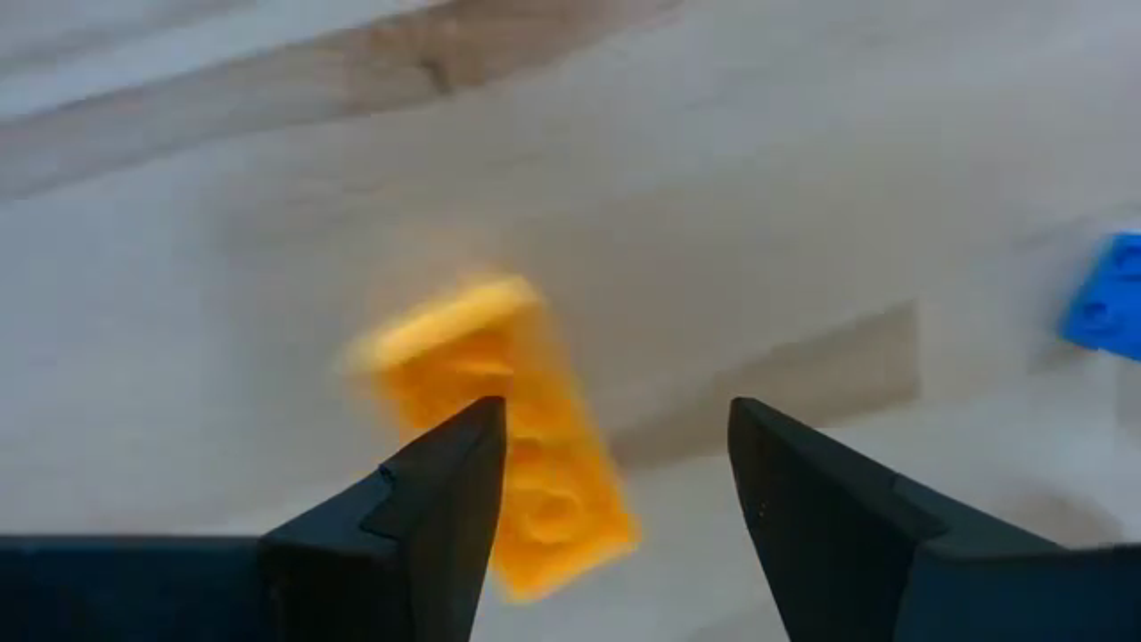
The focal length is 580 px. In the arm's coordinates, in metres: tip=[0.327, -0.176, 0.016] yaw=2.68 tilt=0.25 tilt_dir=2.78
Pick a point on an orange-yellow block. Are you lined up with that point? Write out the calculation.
Orange-yellow block: pixel (469, 350)
Going straight down, the gripper lands at: (589, 372)
Gap right in the image ~ -0.028 m
Gap up in the image ~ 0.013 m
Image right, in the arm's axes = (cos(yaw), sin(yaw)) = (cos(2.68), sin(2.68)) = (-0.895, 0.445)
Image up, in the arm's axes = (-sin(yaw), cos(yaw)) = (-0.445, -0.895)
Move = gap right * image right + gap up * image up = -0.028 * (-0.895, 0.445) + 0.013 * (-0.445, -0.895) = (0.019, -0.024) m
New position = tip + move = (0.327, -0.176) + (0.019, -0.024) = (0.346, -0.200) m
Length of the move = sqrt(0.019**2 + (-0.024)**2) = 0.031 m
Lined up (within 0.02 m)? 0.031 >= 0.02, so no
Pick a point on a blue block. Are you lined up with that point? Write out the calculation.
Blue block: pixel (1102, 318)
Going straight down, the gripper lands at: (589, 372)
Gap right in the image ~ 0.133 m
Gap up in the image ~ 0.007 m
Image right, in the arm's axes = (cos(yaw), sin(yaw)) = (cos(2.68), sin(2.68)) = (-0.895, 0.445)
Image up, in the arm's axes = (-sin(yaw), cos(yaw)) = (-0.445, -0.895)
Move = gap right * image right + gap up * image up = 0.133 * (-0.895, 0.445) + 0.007 * (-0.445, -0.895) = (-0.122, 0.053) m
New position = tip + move = (0.327, -0.176) + (-0.122, 0.053) = (0.205, -0.123) m
Length of the move = sqrt((-0.122)**2 + 0.053**2) = 0.133 m
Lined up (within 0.02 m)? 0.133 >= 0.02, so no
